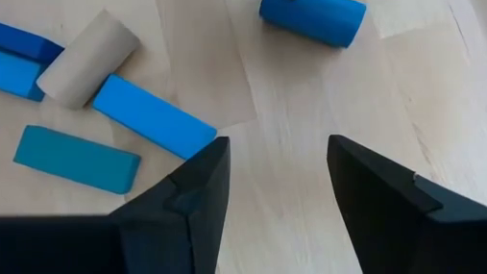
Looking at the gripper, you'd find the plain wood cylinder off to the left in this shot.
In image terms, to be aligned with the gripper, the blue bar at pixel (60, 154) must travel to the right.
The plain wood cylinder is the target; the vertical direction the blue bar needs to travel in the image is up.
